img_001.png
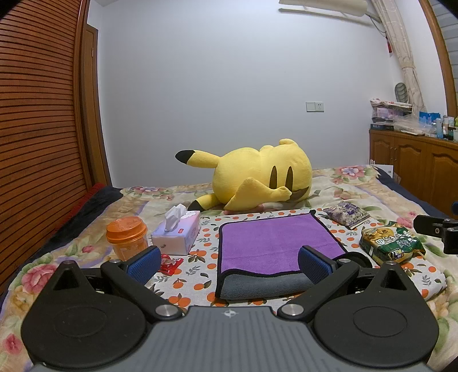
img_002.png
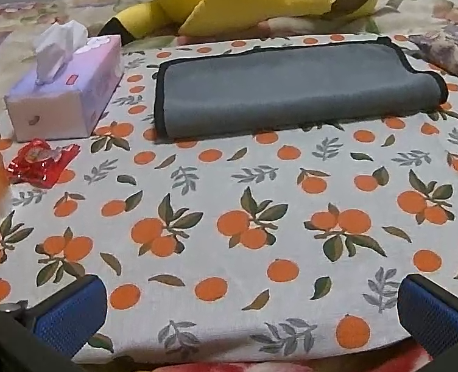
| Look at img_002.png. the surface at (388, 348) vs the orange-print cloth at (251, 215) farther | the orange-print cloth at (251, 215) |
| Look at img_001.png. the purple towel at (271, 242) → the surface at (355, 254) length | 8.3 in |
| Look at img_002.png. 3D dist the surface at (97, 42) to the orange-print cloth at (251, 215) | 12.1 in |
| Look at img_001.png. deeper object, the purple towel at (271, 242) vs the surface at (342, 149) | the surface at (342, 149) |
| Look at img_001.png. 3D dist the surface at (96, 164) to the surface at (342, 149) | 87.8 in |
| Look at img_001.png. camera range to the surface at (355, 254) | 13.7 in |
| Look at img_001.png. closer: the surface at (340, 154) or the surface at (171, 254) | the surface at (171, 254) |
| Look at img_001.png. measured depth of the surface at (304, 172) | 29.0 in |
